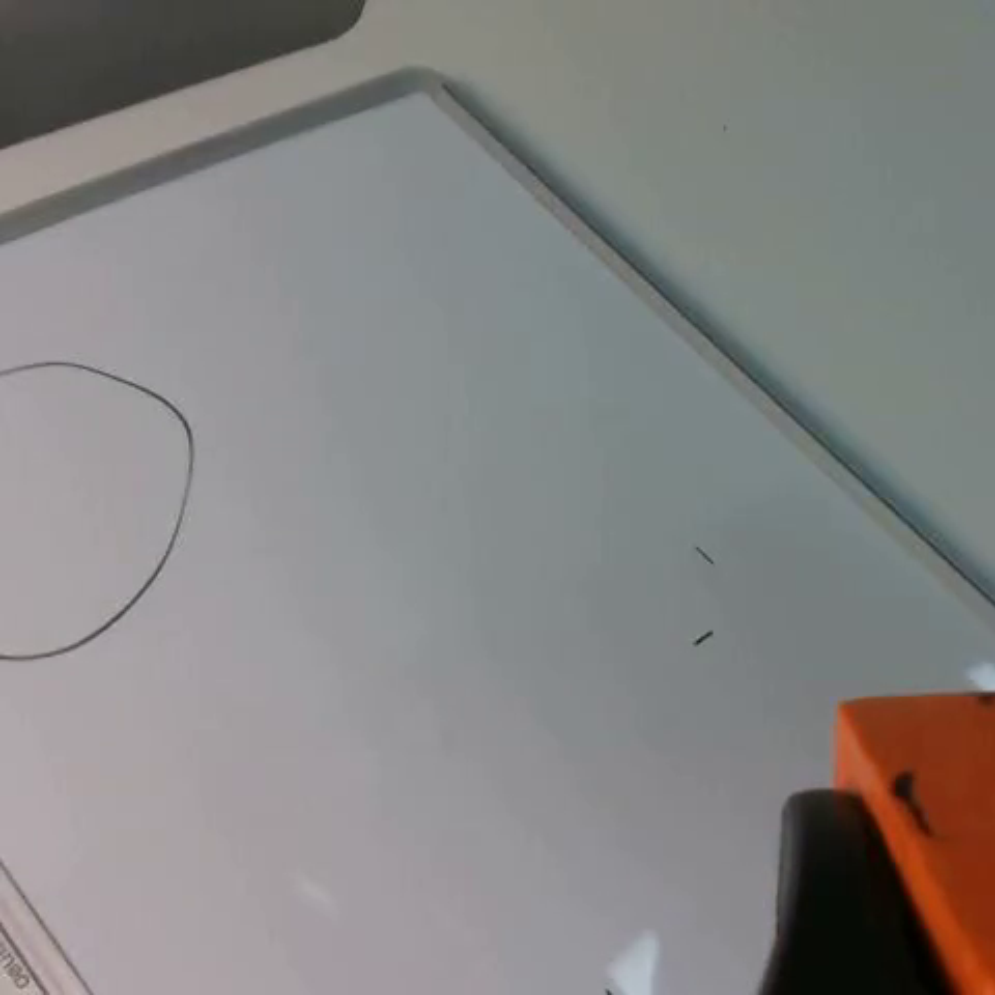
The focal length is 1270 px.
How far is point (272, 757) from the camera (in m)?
0.47
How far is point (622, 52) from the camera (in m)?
0.77
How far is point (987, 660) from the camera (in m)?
0.56
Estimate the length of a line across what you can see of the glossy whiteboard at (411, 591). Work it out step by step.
Physical size ~ 38.4 cm
Endpoints: (69, 956), (672, 313)
Apparent size = sqrt((672 - 69)**2 + (956 - 313)**2) = 882 px
